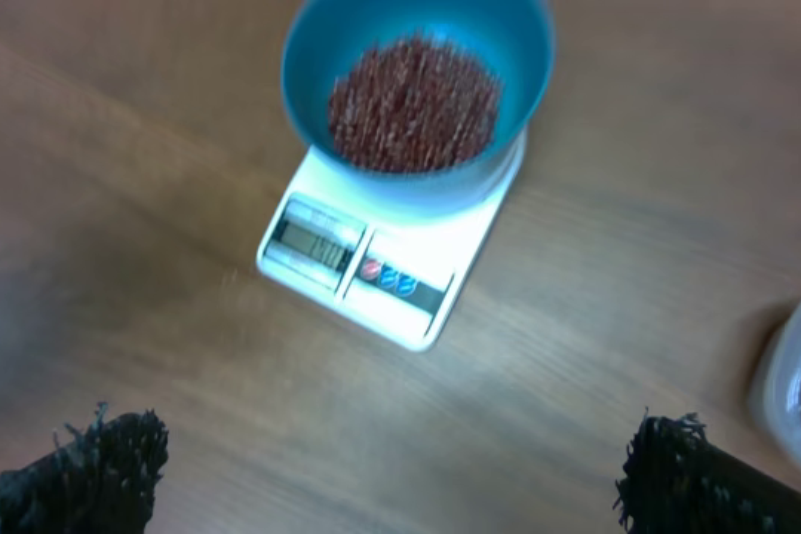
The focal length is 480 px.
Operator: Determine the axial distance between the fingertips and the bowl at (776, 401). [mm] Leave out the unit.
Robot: 126
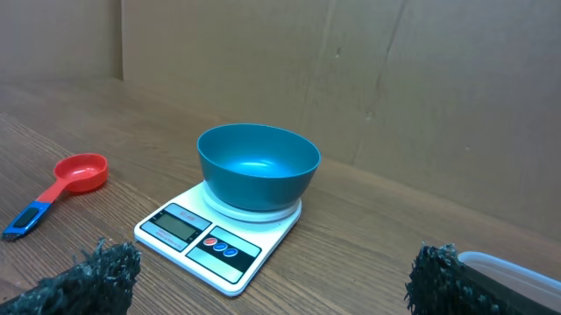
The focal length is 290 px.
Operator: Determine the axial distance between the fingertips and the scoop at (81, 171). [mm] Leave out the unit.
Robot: 294
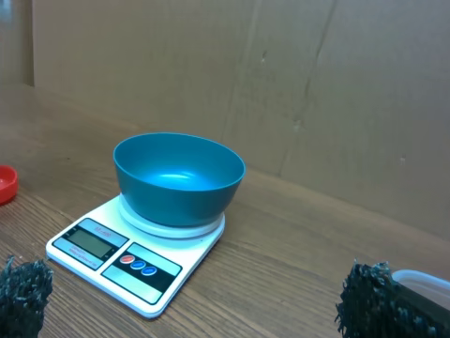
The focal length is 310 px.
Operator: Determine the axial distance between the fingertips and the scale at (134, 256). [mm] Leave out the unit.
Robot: 191
